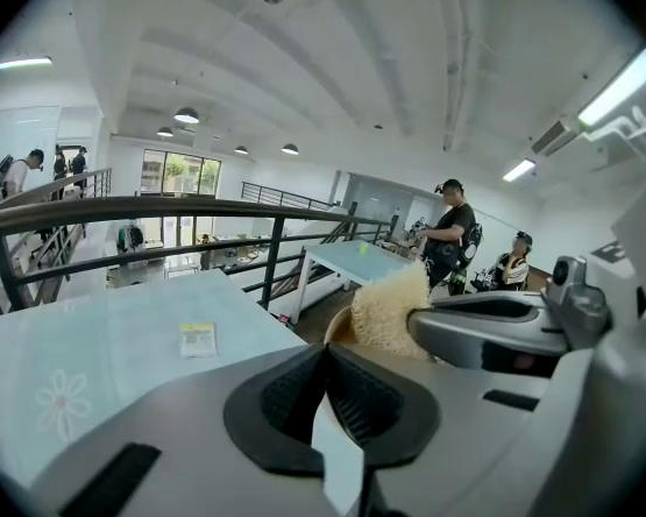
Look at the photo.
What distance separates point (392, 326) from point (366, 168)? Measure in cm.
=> Just about 558.0 cm.
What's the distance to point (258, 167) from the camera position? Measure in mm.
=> Looks like 6387 mm.
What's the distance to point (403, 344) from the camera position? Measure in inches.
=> Looks like 4.8 in.
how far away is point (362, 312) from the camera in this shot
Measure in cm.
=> Roughly 14.1 cm from the viewpoint.
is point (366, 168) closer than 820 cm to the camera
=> Yes
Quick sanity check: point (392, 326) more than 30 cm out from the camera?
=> No
